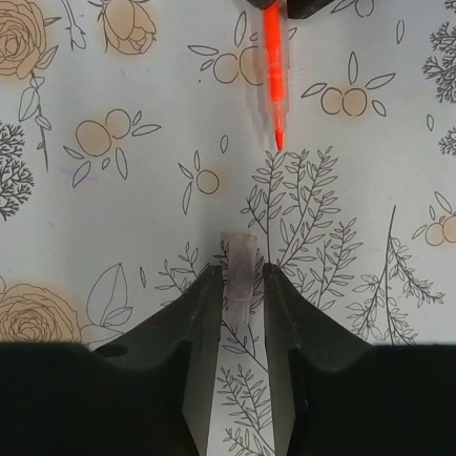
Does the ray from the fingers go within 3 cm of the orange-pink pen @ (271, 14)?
No.

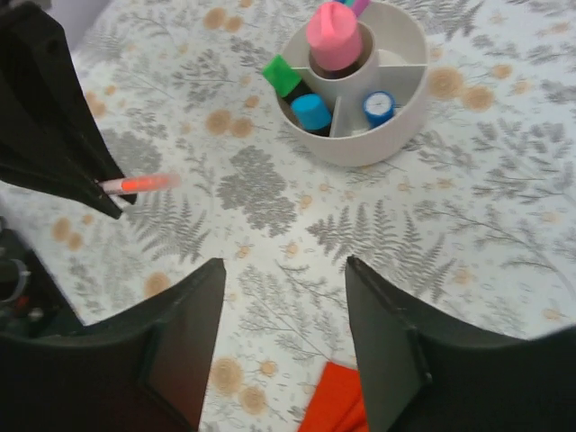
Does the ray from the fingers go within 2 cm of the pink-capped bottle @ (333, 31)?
No.

